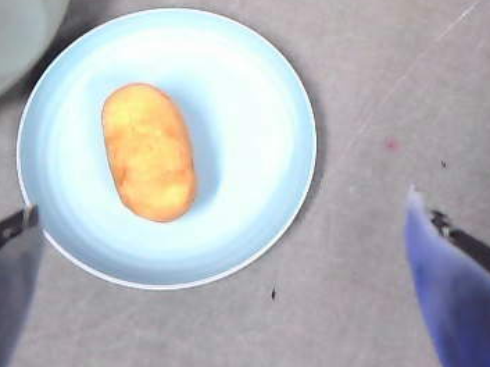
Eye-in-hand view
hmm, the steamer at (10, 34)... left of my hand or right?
left
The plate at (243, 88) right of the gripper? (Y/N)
Y.
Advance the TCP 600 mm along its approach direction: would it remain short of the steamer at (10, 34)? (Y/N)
N.
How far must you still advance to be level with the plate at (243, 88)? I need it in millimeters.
311
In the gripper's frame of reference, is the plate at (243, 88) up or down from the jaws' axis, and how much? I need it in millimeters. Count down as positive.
83
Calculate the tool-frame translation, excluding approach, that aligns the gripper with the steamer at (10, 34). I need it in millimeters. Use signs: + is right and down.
-136, 31
